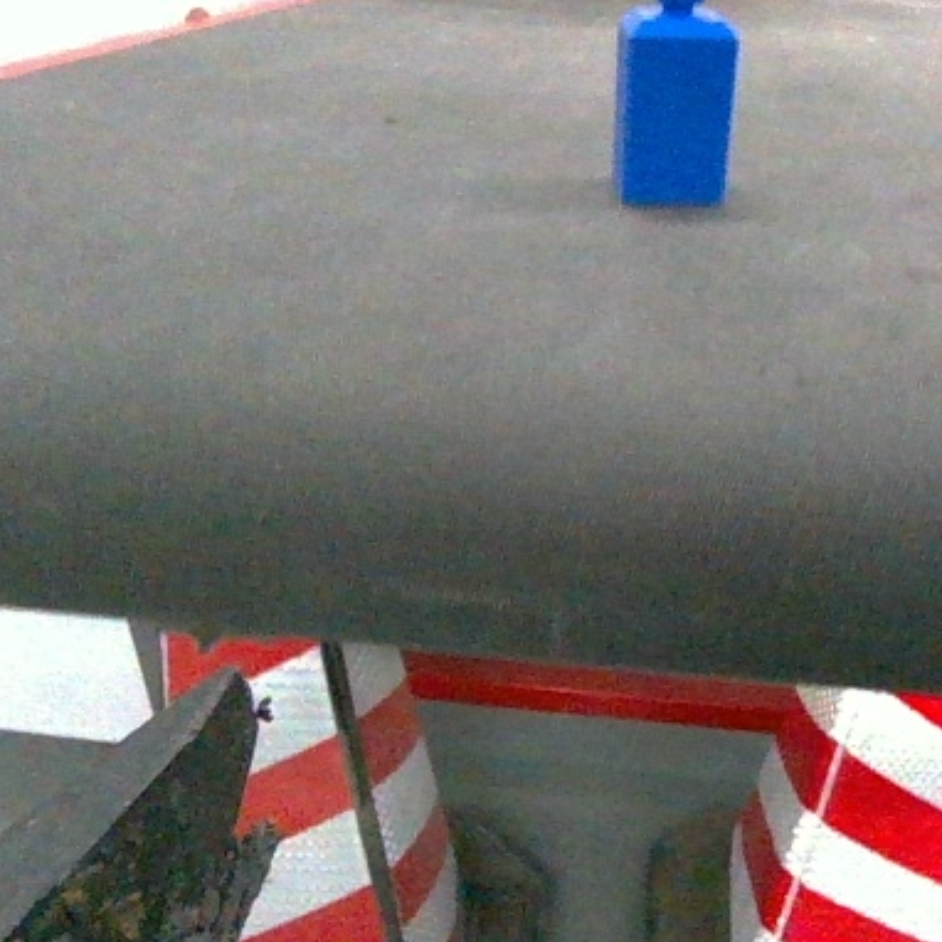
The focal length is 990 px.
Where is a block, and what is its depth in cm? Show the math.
Pixel: (674, 43)
Edge pixels: (617, 88), (732, 92)
Span in the image = √((732 - 617)² + (92 - 88)²) = 115 px
Physical span ≈ 4.9 cm
Distance from the camera = focal length · physical span / span in the image = 990 · 4.9 / 115 = 42.2 cm
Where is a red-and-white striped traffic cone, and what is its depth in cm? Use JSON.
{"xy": [871, 832], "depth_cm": 76.1}
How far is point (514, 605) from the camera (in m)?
0.281
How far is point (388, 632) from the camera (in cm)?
29.6
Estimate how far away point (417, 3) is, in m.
1.129
